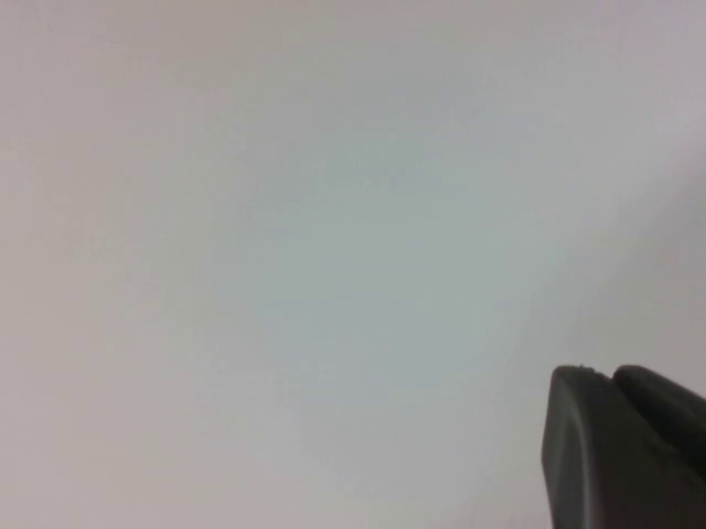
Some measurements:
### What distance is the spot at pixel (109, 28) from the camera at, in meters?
0.342 m.

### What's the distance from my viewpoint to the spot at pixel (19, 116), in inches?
13.8 in.

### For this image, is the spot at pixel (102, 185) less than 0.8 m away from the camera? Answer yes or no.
Yes.

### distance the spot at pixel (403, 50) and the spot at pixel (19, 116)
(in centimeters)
20.3 cm.

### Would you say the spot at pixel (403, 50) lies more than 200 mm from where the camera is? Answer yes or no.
Yes.

